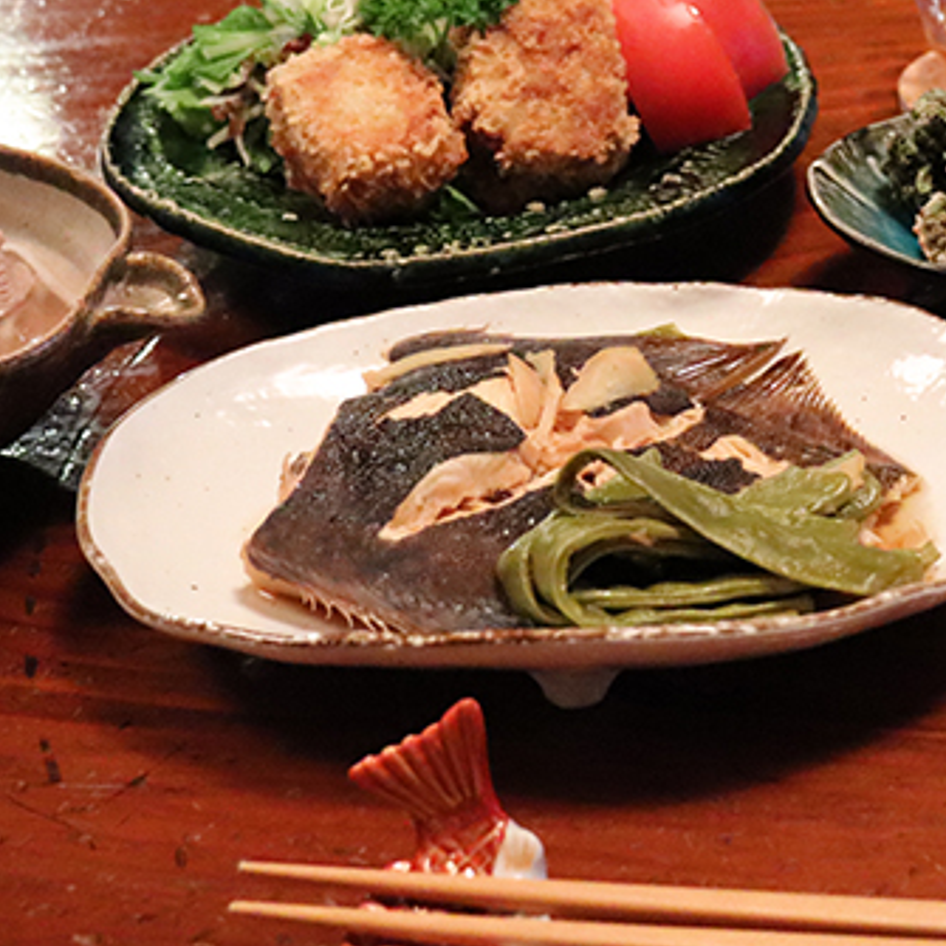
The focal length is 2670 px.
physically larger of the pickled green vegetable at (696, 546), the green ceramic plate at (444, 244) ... The green ceramic plate.
